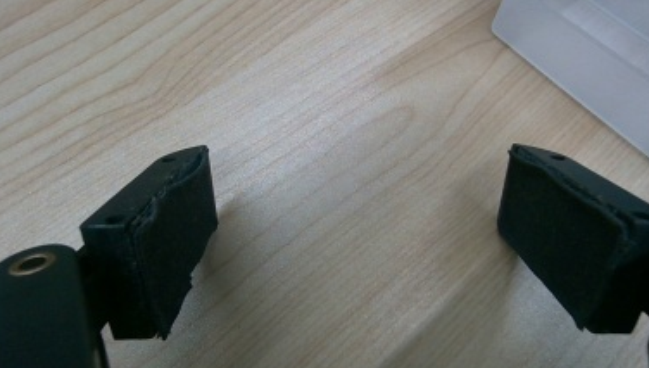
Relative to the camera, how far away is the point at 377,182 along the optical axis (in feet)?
0.35

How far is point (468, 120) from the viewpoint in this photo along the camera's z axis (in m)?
0.12

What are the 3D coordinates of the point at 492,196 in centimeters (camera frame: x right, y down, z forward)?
(4.8, 0.3, 10.6)

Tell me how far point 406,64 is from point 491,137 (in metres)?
0.04

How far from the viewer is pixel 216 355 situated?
0.295 ft

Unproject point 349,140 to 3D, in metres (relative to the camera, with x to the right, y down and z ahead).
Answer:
(0.008, -0.013, 0.113)

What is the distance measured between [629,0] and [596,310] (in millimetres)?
132

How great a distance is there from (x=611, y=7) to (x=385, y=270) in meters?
0.13

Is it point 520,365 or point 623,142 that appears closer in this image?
point 520,365

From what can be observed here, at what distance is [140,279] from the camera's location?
6.6 centimetres

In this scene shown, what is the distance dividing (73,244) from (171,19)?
0.271 ft

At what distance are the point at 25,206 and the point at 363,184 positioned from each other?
0.312ft

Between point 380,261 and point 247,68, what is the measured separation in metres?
0.08

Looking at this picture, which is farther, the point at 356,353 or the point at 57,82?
the point at 57,82

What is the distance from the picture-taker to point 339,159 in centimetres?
11.1

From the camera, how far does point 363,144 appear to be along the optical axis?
113mm

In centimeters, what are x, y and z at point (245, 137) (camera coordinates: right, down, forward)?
(-2.4, -1.4, 11.4)

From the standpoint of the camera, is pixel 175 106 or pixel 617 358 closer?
pixel 617 358

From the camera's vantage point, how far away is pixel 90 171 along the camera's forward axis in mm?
109

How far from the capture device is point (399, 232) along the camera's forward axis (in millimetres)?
102

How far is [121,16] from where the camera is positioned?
0.13 metres
